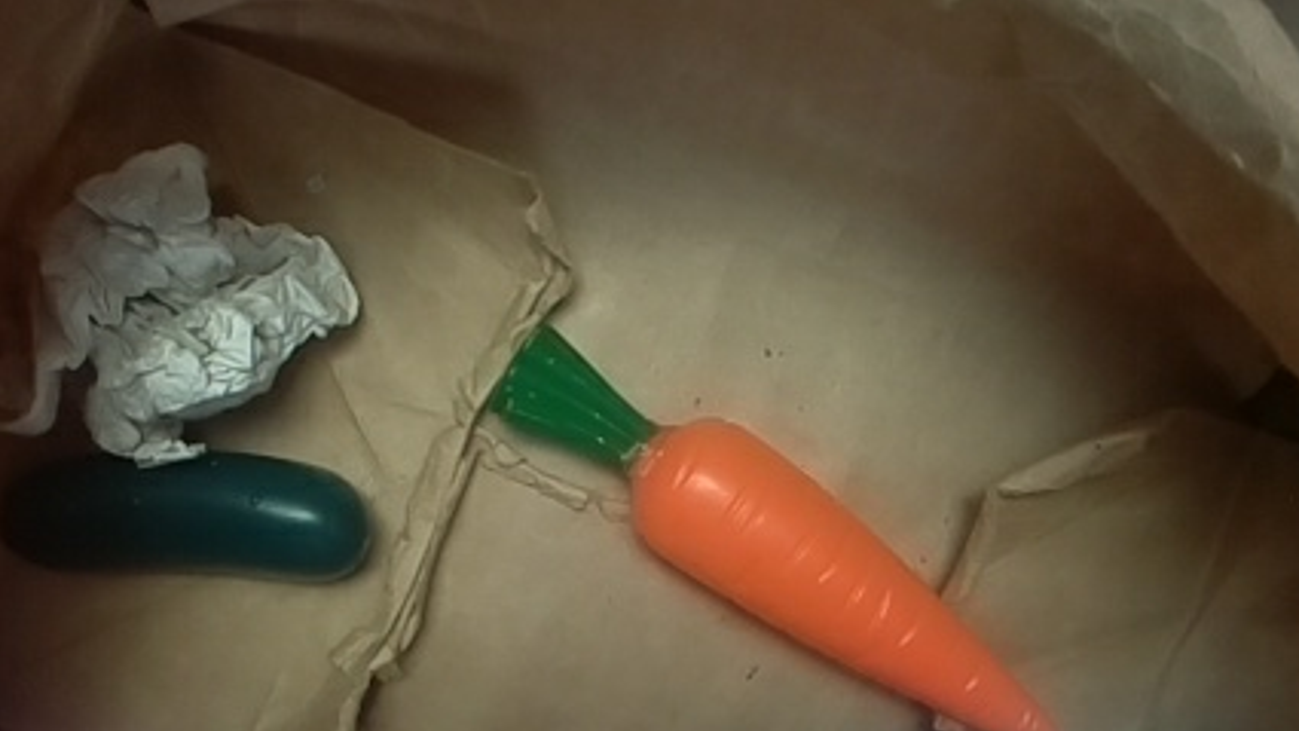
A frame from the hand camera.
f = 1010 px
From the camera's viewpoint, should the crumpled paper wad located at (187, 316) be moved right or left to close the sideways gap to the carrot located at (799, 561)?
right

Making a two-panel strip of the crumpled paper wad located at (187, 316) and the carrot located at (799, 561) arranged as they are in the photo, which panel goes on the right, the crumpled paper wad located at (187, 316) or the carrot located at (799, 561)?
the carrot

